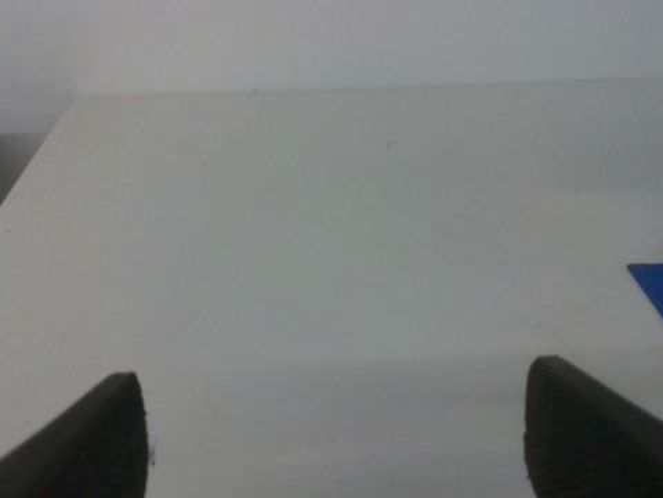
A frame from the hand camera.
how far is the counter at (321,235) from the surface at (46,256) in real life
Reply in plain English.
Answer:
Straight-line distance, the surface at (46,256) to the counter at (321,235): 17.5 cm.
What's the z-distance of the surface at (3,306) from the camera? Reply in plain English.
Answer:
The z-distance from the camera to the surface at (3,306) is 35.3 cm.
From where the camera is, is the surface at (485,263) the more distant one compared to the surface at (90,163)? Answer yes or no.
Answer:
no
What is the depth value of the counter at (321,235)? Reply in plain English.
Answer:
The distance between the lens and the counter at (321,235) is 41.1 cm.
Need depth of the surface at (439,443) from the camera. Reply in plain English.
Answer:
The surface at (439,443) has a depth from the camera of 27.4 cm.
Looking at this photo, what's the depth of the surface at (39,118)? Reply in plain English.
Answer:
Seen from the camera, the surface at (39,118) lies at a depth of 63.4 cm.
